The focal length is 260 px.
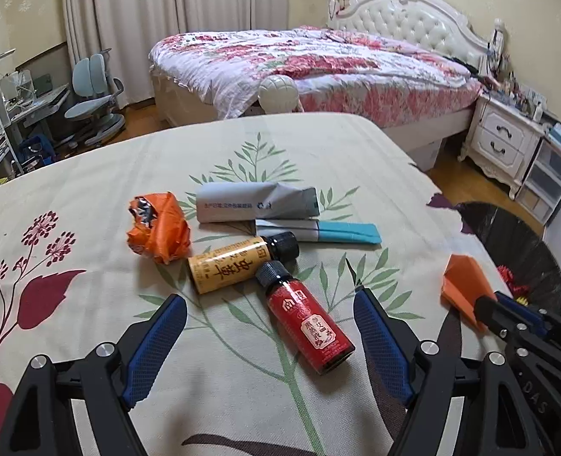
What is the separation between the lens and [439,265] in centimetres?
17.9

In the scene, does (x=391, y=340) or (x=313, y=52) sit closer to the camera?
(x=391, y=340)

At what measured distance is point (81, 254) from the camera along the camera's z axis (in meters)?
0.175

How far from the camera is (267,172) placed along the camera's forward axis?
0.254 m

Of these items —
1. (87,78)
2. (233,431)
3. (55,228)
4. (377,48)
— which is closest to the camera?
(233,431)

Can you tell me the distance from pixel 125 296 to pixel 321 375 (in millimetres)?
135

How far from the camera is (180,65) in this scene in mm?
913

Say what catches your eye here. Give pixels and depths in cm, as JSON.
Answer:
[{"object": "red bottle", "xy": [305, 321], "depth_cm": 12.5}]

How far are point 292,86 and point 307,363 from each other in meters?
0.548

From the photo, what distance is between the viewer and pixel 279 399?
115 millimetres

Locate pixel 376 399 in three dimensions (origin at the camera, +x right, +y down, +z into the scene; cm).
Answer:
(5.3, 9.2, 11.3)

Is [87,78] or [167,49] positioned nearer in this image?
[167,49]

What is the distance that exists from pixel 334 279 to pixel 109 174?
276 millimetres

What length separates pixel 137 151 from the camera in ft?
0.974

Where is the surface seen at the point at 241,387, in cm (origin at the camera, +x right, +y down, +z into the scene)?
(-2.0, 8.4, 11.8)

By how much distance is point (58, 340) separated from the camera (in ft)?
0.393

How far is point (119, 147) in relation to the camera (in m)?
0.312

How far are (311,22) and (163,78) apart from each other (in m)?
2.313
